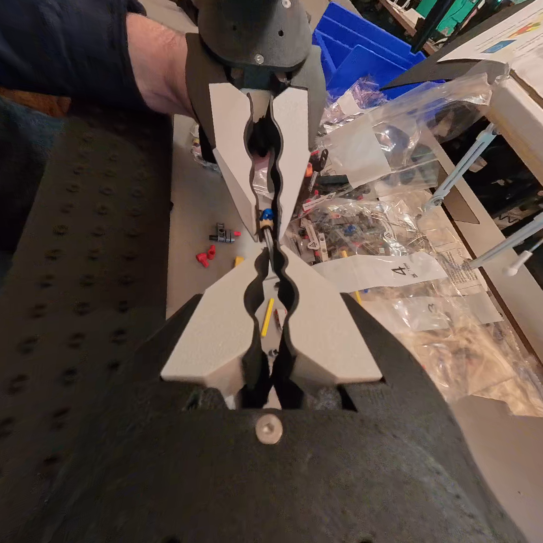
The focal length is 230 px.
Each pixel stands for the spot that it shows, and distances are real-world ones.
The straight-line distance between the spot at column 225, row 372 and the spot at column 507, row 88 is 0.42 m.
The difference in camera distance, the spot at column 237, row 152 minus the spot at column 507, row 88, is -0.12 m.
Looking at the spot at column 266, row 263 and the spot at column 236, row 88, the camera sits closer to the spot at column 266, row 263.
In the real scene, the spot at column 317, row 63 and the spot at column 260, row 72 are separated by 0.04 m, point to point.
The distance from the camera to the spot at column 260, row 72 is 0.15 m.
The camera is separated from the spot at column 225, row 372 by 0.07 m.
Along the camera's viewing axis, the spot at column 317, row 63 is 0.16 m out.
